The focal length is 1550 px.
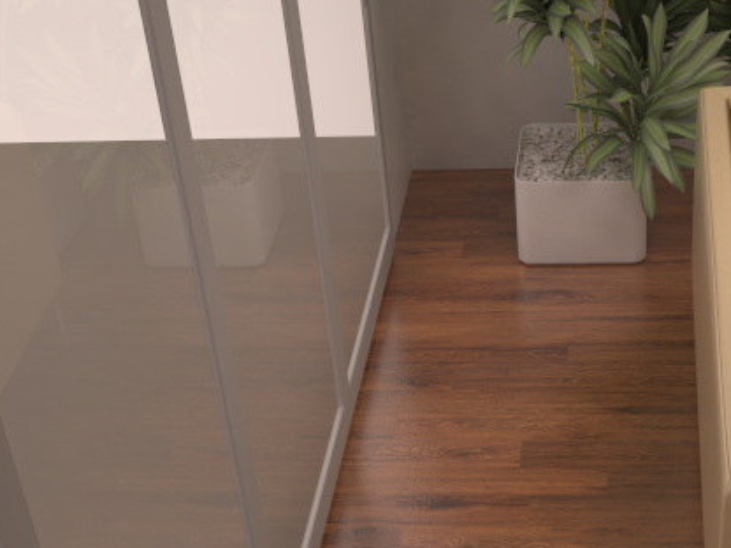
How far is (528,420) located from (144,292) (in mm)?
1997

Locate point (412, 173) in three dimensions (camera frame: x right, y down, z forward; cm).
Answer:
(18, -37, 584)

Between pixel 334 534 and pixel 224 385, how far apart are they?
1.09 metres

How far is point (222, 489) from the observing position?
3121 millimetres

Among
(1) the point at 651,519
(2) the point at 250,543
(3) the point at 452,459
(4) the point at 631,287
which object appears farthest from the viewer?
(4) the point at 631,287

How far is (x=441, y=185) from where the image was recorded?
18.8 ft

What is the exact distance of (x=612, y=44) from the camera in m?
4.89

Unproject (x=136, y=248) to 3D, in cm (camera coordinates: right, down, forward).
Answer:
(-38, -4, 264)

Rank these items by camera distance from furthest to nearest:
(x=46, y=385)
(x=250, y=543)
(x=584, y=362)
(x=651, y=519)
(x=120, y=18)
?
(x=584, y=362) > (x=651, y=519) > (x=250, y=543) > (x=120, y=18) > (x=46, y=385)

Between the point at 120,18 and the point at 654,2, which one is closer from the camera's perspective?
the point at 120,18

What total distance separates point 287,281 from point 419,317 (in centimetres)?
130

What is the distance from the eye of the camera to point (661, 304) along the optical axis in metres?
4.90

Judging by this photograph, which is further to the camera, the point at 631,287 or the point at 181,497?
the point at 631,287

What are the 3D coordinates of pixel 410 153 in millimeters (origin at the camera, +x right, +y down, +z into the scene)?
(168, -437, 5821)

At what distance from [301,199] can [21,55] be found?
5.78 feet

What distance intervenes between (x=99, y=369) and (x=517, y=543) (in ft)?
6.00

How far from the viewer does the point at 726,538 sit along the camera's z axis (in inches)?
116

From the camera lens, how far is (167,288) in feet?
9.19

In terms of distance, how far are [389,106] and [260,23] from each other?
1.83 m

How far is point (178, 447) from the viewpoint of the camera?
284 cm

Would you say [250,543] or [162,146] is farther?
[250,543]

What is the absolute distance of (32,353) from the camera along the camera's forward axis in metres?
2.18

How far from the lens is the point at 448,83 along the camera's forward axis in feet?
18.6
